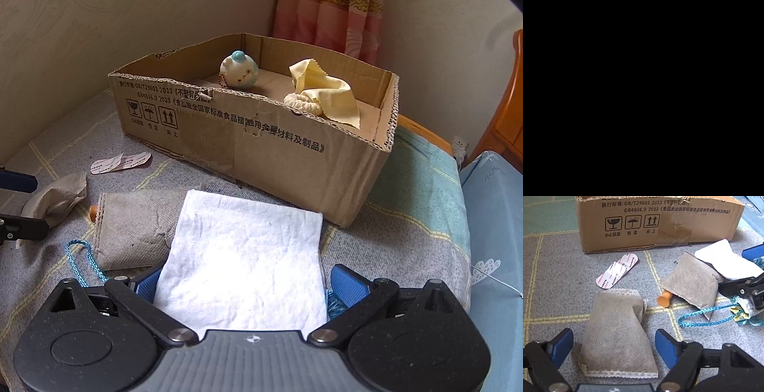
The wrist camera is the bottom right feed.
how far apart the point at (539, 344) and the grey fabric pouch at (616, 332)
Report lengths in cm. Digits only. 7.5
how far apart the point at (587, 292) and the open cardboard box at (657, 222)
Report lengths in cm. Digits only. 12.3
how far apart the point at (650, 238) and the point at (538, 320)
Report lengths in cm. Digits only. 17.2
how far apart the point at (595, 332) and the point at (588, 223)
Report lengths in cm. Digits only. 12.3
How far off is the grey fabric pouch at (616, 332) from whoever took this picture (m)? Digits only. 0.155
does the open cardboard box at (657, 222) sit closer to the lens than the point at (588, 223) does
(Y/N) N
